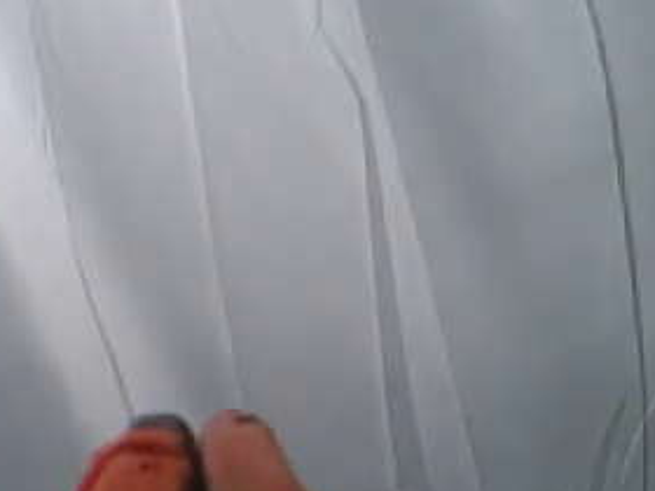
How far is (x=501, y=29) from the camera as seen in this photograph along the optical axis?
852mm

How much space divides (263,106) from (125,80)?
0.351ft

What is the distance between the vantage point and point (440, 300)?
86.0 cm

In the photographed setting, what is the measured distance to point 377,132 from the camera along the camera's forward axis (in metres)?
0.854

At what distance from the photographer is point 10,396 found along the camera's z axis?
0.854m

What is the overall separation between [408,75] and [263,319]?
209 millimetres

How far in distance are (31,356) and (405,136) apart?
0.325 meters

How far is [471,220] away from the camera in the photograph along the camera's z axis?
858 millimetres

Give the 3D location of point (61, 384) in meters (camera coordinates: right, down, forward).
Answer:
(-0.199, 0.105, 0.855)

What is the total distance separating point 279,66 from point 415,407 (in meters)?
0.270

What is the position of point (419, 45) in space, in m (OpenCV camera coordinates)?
(0.067, -0.147, 0.852)

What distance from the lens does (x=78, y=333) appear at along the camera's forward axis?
2.808 ft

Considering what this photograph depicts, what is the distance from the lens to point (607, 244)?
861 mm

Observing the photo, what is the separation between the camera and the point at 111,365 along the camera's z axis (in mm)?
856

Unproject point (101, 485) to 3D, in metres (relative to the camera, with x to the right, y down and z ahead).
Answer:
(-0.019, 0.020, 0.098)

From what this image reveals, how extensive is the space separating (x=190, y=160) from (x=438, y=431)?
0.269m

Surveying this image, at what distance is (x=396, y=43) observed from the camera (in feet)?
2.794

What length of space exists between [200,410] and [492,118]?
30.4cm
